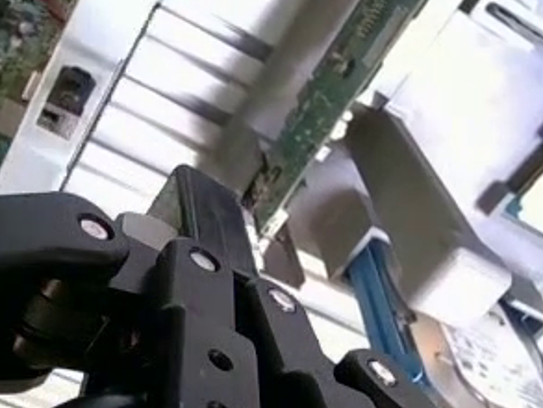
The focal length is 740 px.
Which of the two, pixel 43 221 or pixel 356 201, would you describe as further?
pixel 356 201

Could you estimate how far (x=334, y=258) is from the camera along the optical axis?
38.6 centimetres

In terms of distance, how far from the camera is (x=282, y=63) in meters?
0.365

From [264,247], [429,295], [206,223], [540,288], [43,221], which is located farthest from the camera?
[540,288]

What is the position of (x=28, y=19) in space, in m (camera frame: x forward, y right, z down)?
(0.318, -0.108, -0.082)

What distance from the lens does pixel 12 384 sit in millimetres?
103

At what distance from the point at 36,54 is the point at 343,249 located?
17.9 cm

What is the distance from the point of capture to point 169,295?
10.2 centimetres

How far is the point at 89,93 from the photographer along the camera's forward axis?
0.616ft

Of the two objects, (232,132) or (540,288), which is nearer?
(232,132)

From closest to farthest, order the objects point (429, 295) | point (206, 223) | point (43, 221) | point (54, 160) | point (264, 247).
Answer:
point (43, 221)
point (206, 223)
point (54, 160)
point (429, 295)
point (264, 247)

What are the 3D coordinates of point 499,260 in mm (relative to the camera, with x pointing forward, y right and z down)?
(273, 80, 20)

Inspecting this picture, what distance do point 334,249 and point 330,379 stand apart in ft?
0.946

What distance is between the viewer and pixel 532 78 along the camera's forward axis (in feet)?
1.257

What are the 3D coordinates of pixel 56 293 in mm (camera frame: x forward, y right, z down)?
(102, -31, 13)

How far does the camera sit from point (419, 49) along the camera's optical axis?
0.958ft

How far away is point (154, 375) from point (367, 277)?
28.1cm

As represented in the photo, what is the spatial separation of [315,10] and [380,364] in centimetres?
26.0

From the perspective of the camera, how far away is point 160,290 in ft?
0.347

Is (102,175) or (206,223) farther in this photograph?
(102,175)

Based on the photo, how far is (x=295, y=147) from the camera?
1.060 ft

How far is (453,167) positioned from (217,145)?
0.124 meters

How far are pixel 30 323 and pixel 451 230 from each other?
199mm
